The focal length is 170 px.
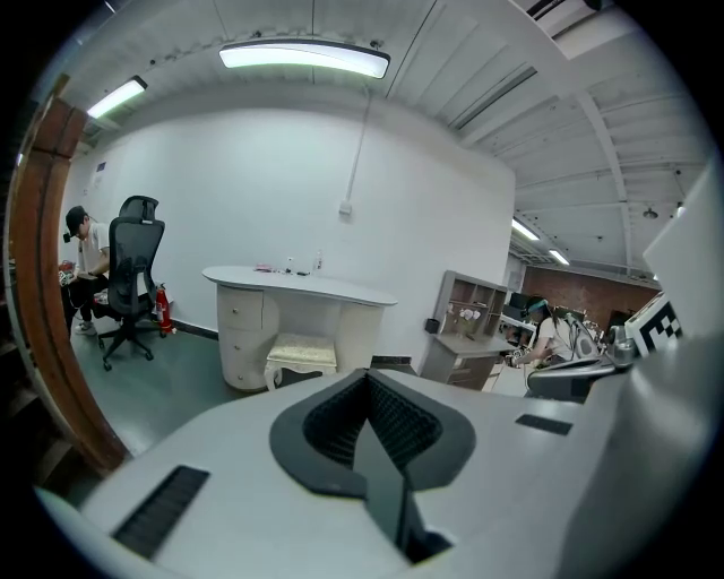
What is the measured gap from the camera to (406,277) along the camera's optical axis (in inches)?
57.20

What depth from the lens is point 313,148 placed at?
111.1cm

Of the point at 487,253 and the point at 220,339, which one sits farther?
the point at 487,253

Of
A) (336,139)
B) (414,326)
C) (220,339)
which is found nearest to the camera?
(220,339)

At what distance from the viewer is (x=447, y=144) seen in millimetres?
1310

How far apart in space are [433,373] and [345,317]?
1.068 meters

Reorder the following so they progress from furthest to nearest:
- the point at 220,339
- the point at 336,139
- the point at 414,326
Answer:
the point at 414,326 > the point at 336,139 > the point at 220,339

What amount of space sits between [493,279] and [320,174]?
2.071 metres

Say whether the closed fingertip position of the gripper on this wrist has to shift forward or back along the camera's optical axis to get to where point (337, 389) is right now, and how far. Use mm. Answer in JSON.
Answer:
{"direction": "back", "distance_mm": 25}

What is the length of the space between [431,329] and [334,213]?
1302 millimetres

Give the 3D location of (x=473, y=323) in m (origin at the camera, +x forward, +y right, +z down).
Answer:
(1.586, 1.152, 0.377)

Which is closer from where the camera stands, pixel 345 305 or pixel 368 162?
pixel 345 305

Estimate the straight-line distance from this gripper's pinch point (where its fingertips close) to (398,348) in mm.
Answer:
1608

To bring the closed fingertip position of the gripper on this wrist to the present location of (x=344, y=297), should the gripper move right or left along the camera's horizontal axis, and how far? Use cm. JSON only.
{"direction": "left", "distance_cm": 10.3}

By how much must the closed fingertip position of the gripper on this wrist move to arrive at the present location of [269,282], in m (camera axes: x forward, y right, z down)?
(0.713, -0.492, -0.084)

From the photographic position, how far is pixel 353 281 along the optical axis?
4.463 ft

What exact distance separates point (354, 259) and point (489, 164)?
1.932 metres

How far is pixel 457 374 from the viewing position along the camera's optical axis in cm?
157.3

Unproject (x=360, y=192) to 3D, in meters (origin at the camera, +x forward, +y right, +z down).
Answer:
(1.250, -0.022, -0.756)

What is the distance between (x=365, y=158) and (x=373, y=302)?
46.62 inches

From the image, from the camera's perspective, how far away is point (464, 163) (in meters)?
1.382

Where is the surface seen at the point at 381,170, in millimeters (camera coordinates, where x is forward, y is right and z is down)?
(1249, 155, -980)

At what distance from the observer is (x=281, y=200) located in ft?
3.736

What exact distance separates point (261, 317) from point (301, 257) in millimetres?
570

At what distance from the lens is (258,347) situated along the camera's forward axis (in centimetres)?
85.7

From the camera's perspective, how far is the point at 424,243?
1.433 m

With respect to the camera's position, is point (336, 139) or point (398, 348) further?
point (398, 348)
